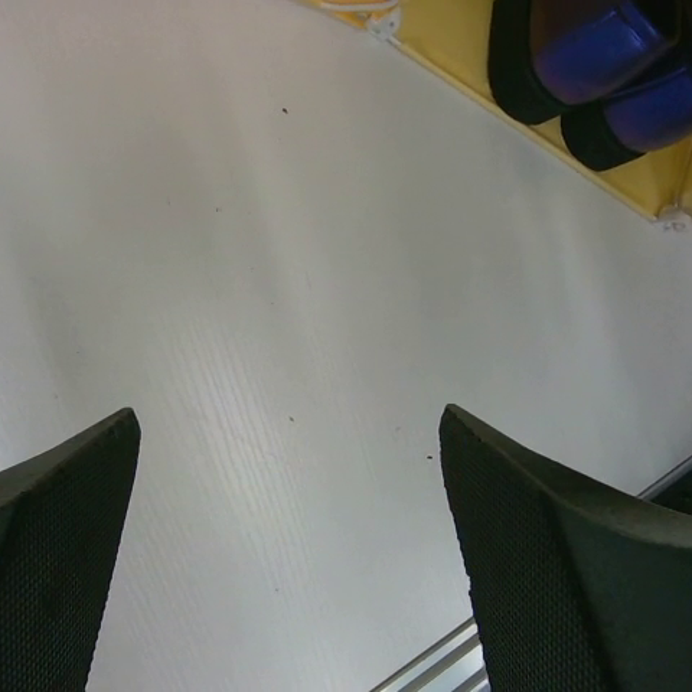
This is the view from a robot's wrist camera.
the dark purple shoe at (x=560, y=54) L/R	right
TCP to the dark purple shoe at (x=560, y=54) along tool axis (inches)	12.1
